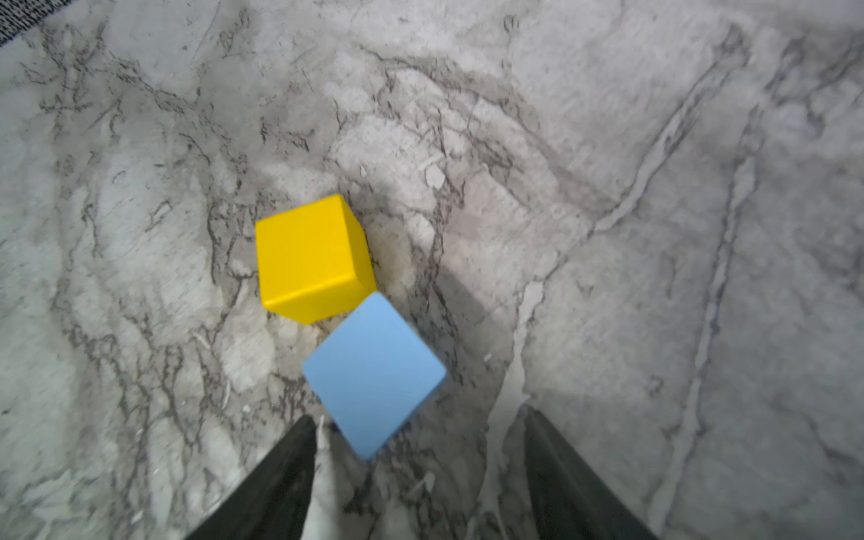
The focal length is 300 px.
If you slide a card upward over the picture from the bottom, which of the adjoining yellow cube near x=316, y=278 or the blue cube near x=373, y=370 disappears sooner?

the blue cube

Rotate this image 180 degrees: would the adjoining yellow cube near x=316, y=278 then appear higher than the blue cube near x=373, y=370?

no

